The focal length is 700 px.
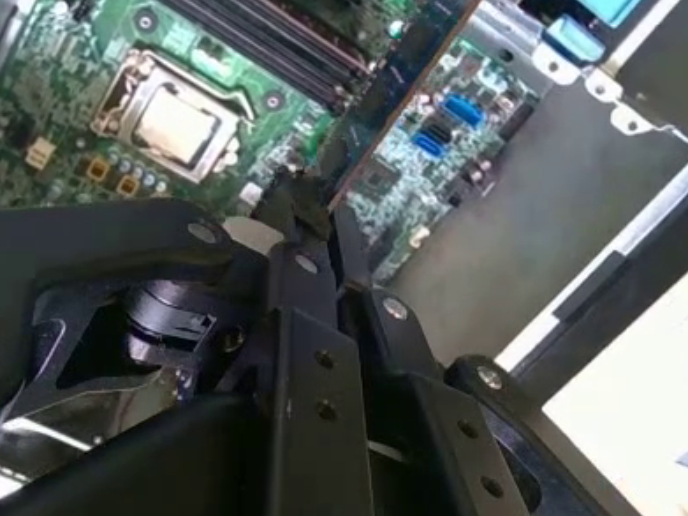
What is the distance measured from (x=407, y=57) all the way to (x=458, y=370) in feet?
0.234

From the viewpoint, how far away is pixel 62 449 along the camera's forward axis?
0.295m

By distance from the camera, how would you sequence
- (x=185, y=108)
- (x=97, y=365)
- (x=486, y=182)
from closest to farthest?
1. (x=97, y=365)
2. (x=185, y=108)
3. (x=486, y=182)

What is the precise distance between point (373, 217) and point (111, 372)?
312mm

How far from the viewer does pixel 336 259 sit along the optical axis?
0.449ft

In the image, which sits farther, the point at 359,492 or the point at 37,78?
the point at 37,78

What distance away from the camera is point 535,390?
0.273 meters

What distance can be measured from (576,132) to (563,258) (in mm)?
73

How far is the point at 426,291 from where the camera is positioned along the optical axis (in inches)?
15.38

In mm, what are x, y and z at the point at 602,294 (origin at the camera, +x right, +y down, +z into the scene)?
(91, 13, 254)

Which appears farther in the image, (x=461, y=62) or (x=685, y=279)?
(x=461, y=62)

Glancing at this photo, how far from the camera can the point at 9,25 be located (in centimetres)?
33.6

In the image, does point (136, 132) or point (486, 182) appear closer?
point (136, 132)

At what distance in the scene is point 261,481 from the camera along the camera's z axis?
7.0 centimetres

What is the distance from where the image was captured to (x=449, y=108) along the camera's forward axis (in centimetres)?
37.3

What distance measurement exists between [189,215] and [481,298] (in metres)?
0.251

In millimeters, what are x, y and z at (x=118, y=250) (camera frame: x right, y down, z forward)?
(-30, -1, 92)

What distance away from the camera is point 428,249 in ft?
1.341

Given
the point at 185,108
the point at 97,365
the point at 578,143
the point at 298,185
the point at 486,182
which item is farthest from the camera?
the point at 486,182

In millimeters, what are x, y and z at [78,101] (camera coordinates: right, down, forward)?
(-140, -83, 354)

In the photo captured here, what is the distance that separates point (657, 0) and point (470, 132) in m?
0.170

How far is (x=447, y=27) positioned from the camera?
0.471ft
